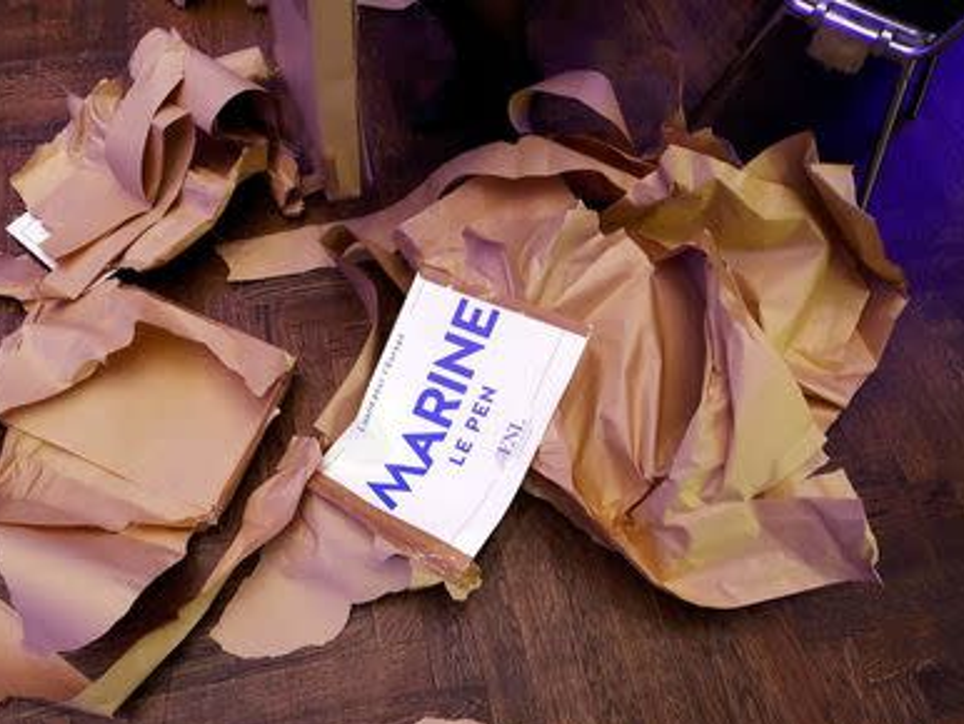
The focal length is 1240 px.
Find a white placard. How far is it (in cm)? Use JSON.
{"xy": [453, 413], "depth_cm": 132.4}
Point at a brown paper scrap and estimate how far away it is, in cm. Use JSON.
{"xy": [418, 200], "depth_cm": 144.3}
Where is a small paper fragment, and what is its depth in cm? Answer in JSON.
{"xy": [308, 585], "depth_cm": 127.8}
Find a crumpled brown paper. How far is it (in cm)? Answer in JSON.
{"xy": [668, 338], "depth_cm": 133.8}
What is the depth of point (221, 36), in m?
1.750
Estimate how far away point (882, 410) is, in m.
1.396
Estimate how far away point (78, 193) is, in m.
1.491
